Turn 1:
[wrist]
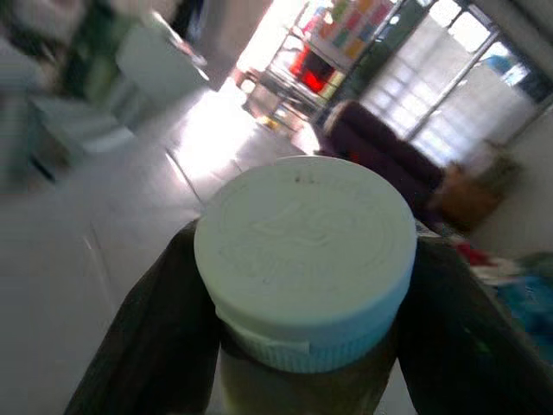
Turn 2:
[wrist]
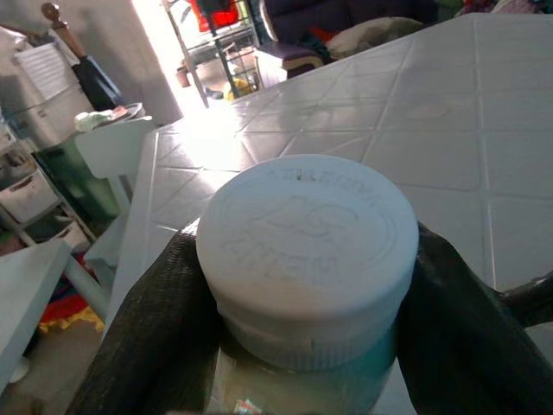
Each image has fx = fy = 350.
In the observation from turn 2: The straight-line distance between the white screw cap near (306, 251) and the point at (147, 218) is 37.2 cm.
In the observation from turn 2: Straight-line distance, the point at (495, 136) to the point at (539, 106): 7.2 cm.
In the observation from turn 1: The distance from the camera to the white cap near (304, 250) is 6.2 cm.
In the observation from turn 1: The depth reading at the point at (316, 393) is 6.8 cm.
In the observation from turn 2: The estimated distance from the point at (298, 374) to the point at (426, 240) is 3.5 cm.
